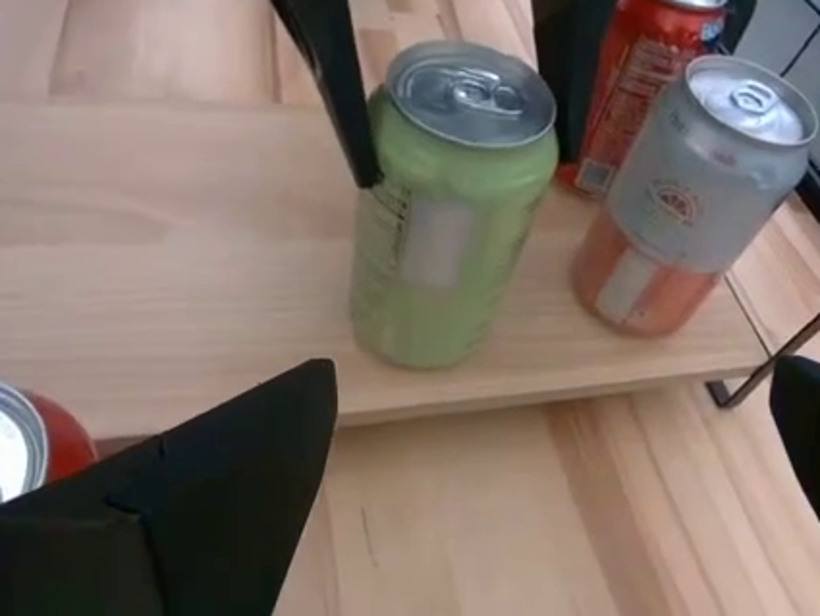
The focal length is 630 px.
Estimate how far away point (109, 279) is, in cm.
26.8
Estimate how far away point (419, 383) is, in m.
0.273
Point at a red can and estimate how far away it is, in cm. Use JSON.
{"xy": [647, 45], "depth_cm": 29.2}
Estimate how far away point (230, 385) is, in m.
0.253
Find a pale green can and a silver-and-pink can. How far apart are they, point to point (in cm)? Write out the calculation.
Pale green can: at (452, 211), depth ~ 20.1 cm
Silver-and-pink can: at (691, 211), depth ~ 24.7 cm
Offset in the image plane ~ 9.1 cm
Depth offset = 24.7 - 20.1 = 4.6 cm
Distance = sqrt(offset in the image plane**2 + depth offset**2) = sqrt(9.1**2 + 4.6**2) = 10.2 cm
